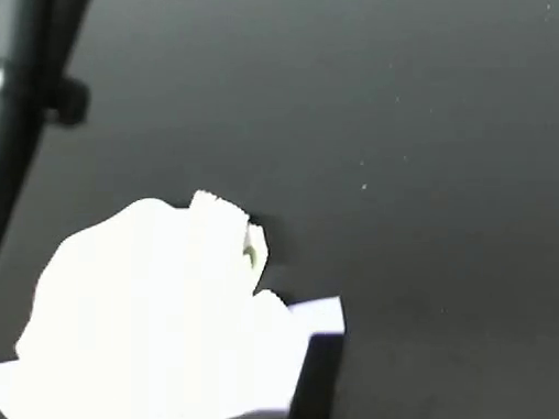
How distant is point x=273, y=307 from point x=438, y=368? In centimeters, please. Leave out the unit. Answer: 10.6
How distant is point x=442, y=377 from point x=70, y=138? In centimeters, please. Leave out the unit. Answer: 25.9
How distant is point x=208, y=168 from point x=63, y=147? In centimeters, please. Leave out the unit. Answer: 8.8
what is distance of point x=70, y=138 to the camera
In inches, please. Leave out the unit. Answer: 19.6
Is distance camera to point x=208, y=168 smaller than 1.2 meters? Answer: Yes.
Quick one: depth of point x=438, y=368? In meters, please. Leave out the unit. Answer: 0.471
